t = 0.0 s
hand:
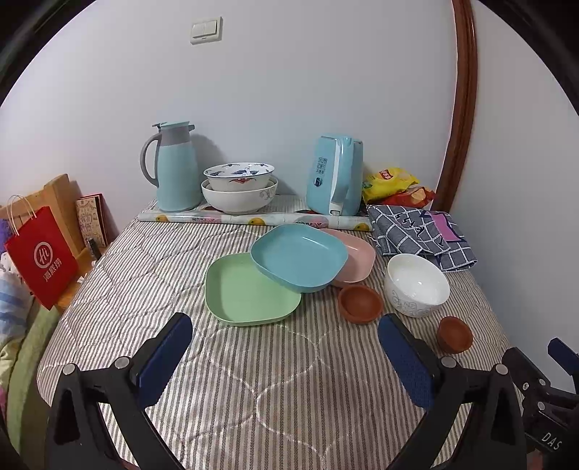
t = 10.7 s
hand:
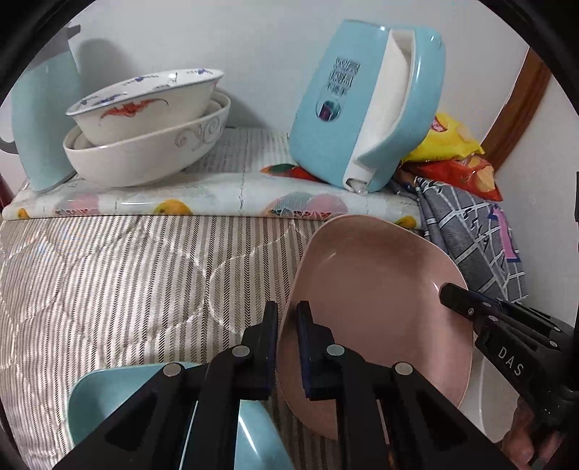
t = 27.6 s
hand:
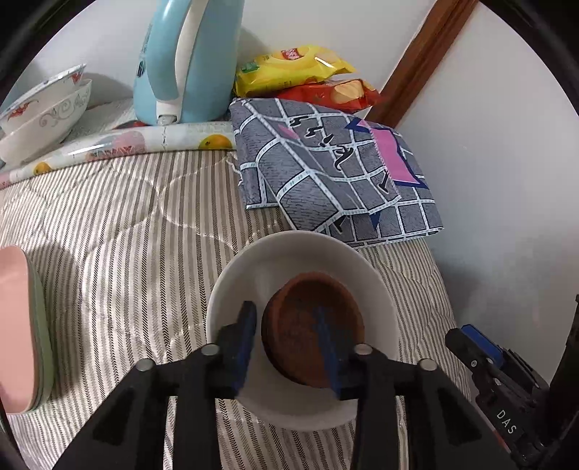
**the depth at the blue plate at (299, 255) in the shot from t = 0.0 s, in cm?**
approx. 37.7 centimetres

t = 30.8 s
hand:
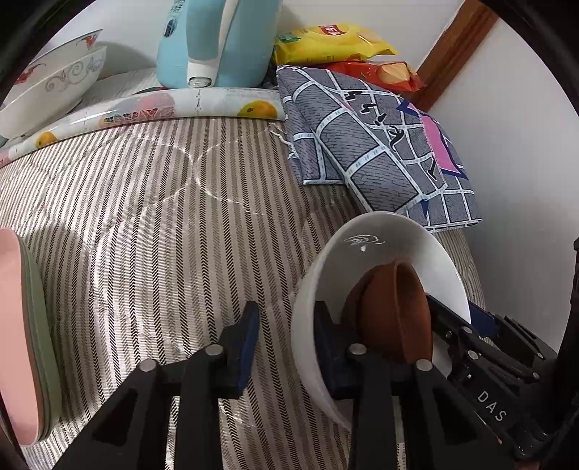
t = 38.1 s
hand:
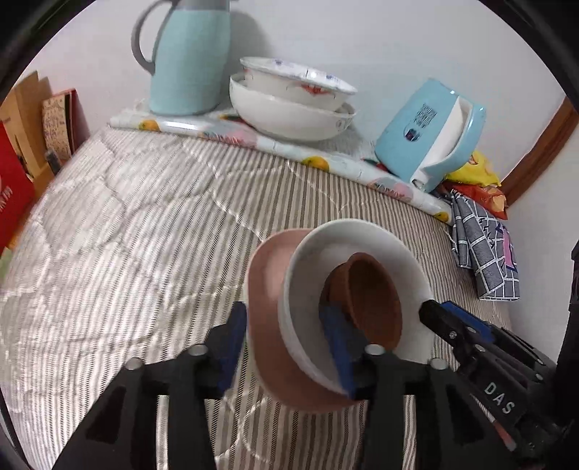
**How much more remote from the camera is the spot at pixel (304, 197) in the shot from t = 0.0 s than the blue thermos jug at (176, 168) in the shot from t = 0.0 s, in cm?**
approx. 16.8 centimetres

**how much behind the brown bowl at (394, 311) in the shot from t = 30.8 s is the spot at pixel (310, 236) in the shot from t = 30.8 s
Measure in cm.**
approx. 7.0 centimetres

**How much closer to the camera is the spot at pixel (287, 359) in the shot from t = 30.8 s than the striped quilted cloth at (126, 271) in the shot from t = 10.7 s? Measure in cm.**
3.1 centimetres

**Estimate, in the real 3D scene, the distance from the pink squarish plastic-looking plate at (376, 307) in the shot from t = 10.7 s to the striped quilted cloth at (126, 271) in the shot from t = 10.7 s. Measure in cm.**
approx. 20.1 centimetres

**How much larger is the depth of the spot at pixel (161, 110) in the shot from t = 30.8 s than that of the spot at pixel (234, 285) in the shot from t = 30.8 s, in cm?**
approx. 2.1 centimetres

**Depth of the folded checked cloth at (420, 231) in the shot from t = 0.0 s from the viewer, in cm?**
approx. 45.9 centimetres

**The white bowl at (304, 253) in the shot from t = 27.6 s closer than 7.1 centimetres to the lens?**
no

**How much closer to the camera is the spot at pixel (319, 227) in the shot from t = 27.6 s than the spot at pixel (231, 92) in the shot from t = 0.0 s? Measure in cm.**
32.8 centimetres

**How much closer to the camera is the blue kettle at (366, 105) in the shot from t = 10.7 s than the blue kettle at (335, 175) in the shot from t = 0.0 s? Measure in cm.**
31.3 centimetres

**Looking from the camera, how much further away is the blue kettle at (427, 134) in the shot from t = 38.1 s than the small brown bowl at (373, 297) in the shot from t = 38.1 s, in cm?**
approx. 11.5 centimetres

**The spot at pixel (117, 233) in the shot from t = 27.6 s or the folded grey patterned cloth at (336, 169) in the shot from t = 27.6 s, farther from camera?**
the folded grey patterned cloth at (336, 169) in the shot from t = 27.6 s

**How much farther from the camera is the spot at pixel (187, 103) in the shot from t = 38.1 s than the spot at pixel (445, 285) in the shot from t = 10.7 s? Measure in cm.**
11.7 centimetres

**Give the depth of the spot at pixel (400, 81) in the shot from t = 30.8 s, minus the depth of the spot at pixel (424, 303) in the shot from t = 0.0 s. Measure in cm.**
-9.0 centimetres

